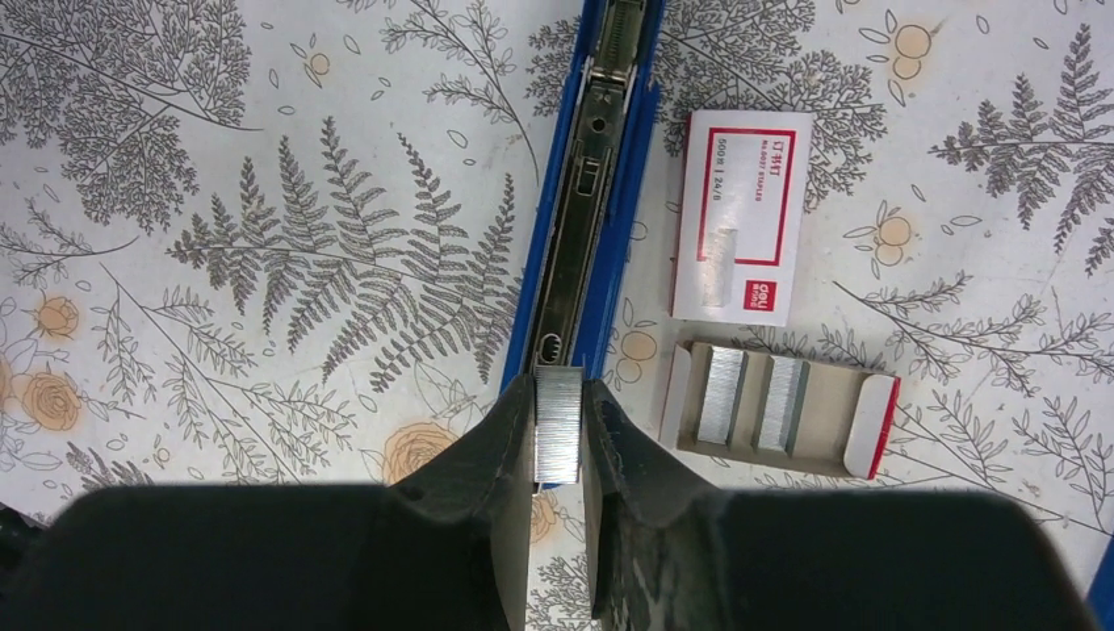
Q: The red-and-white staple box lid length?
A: About 6.7 cm.
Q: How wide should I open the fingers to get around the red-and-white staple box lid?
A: 3.8 cm wide.
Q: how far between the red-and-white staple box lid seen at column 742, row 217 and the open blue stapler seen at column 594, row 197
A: Looks like 5.0 cm.
